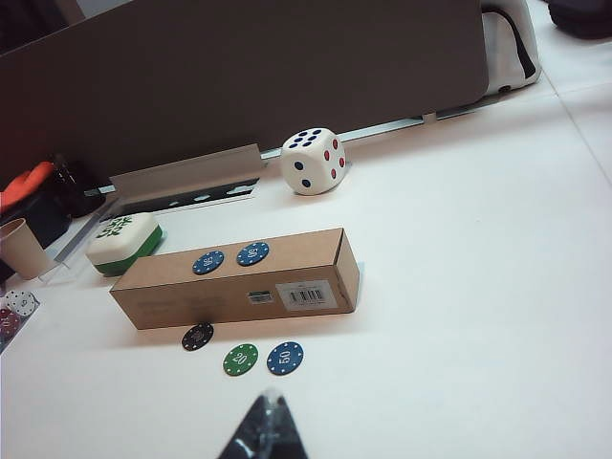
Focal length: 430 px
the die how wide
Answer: Best guess: 10.7 centimeters.
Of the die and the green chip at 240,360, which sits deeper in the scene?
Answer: The die, it's more distant.
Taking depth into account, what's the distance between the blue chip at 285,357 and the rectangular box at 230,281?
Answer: Somewhere around 10.1 centimeters.
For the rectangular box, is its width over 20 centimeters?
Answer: No.
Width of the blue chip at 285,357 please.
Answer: 3.9 centimeters, roughly.
